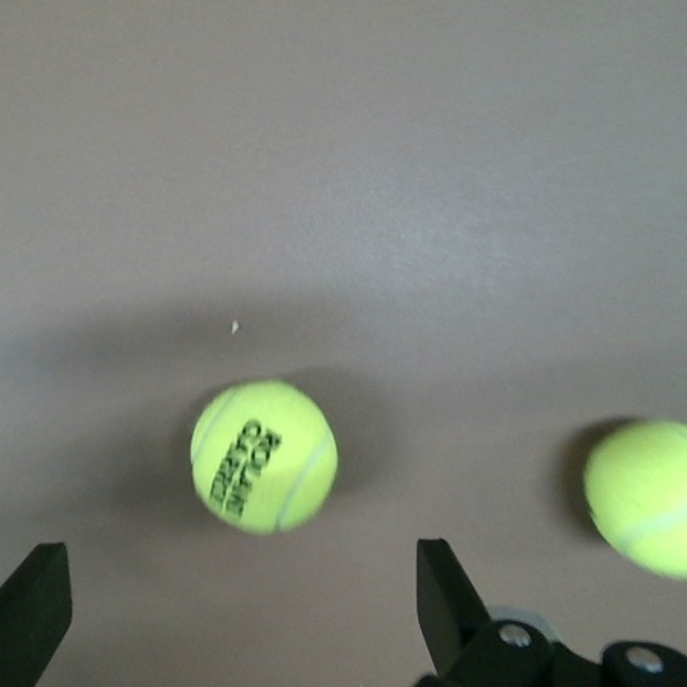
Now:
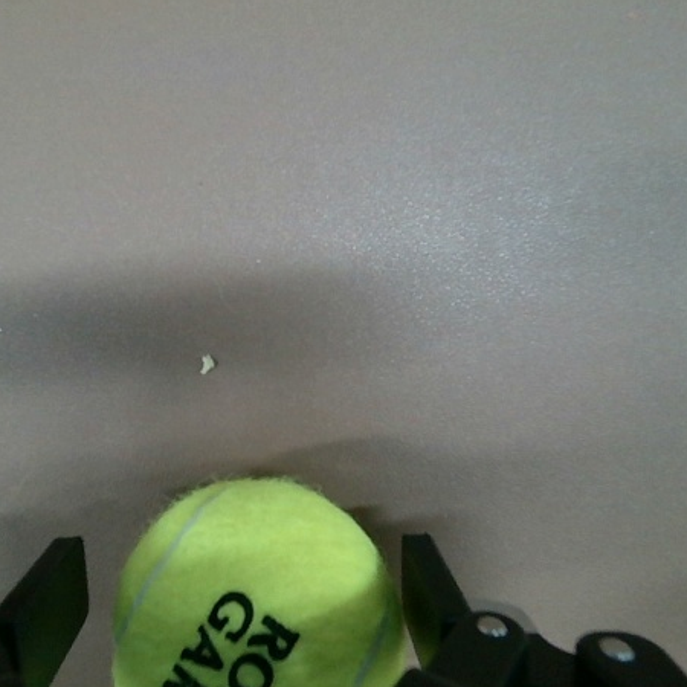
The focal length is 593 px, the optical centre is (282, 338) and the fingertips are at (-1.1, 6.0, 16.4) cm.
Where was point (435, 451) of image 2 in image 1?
[368, 376]
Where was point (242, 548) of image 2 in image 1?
[257, 409]
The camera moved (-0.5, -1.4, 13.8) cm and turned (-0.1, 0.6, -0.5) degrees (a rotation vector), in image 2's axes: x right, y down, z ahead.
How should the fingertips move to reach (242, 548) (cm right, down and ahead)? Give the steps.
Same point in image 1: (257, 409)
Lens distortion: small
Without the rotation = (257, 409) rotated by (0.1, -0.6, 0.5) degrees = (250, 408)
Parallax in y = 408 − 548 = -140 px
Pixels from centre = 408 − 338 = 70 px
Depth = (focal length × move down − pixels from centre × move ahead) ÷ parallax = (593 × (-1.4) − 70 × 13.8) ÷ (-140) = (-830.2 − 966) ÷ (-140) = -1796.2 ÷ (-140) = 12.8 cm
Right of the camera = (x − centre x) × depth ÷ focal length = (242 − 282) × 12.8 ÷ 593 = -0.9 cm
Down from the camera = (y − centre y) × depth ÷ focal length = (548 − 338) × 12.8 ÷ 593 = 4.5 cm
From the fingertips = (right, down, depth) − fingertips = (-0.9, 4.5, 12.8) − (-1.1, 6.0, 16.4) = (0.2, -1.5, -3.6) cm
Between the fingers? maybe
